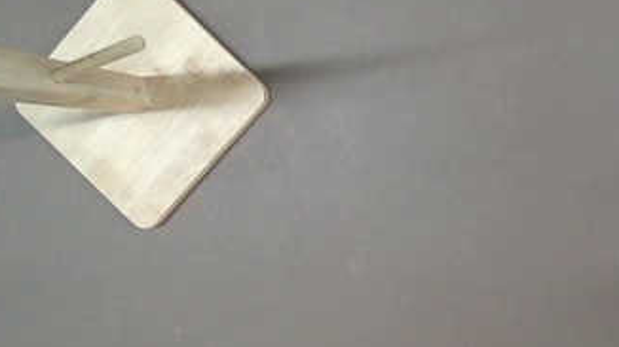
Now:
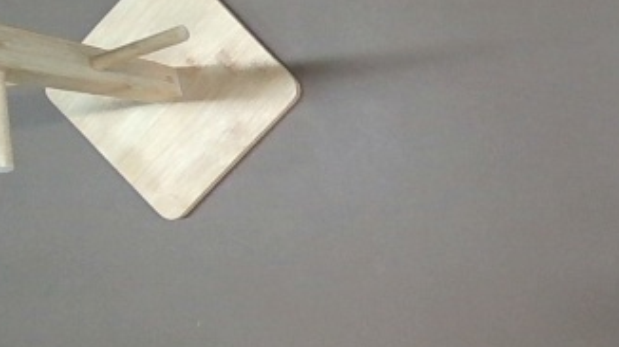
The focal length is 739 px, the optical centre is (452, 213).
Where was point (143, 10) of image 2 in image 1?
[109, 21]
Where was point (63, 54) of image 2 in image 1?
[22, 67]
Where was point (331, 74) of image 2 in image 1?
[299, 78]
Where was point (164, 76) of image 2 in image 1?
[131, 86]
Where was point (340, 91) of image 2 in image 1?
[308, 95]
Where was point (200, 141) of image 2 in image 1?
[171, 149]
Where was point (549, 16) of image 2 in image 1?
[513, 12]
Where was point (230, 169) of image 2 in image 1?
[202, 177]
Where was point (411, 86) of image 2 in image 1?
[378, 87]
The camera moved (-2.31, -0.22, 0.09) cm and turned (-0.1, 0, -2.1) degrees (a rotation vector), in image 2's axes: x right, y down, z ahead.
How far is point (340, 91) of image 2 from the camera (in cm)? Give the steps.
In image 1: (308, 95)
Lens distortion: small
Without the rotation = (308, 95) rotated by (0.1, 0, 2.1) degrees = (312, 88)
Shift in x = 312 - 340 = -28 px
Pixels from centre = 312 - 452 = -140 px
Depth = (focal length · move right - pixels from centre · move ahead) / shift = (739 · (-2.31) - (-140) · 0.09) / (-28) = (-1707.09 - (-12.6)) / (-28) = -1694.49 / (-28) = 60.5 cm
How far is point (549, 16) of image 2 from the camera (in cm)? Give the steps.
In image 1: (513, 12)
Lens distortion: small
Without the rotation = (513, 12) rotated by (0.1, 0, 2.1) degrees = (520, 13)
Shift in x = 520 - 549 = -29 px
Pixels from centre = 520 - 452 = 68 px
Depth = (focal length · move right - pixels from centre · move ahead) / shift = (739 · (-2.31) - 68 · 0.09) / (-29) = (-1707.09 - 6.12) / (-29) = -1713.21 / (-29) = 59.1 cm
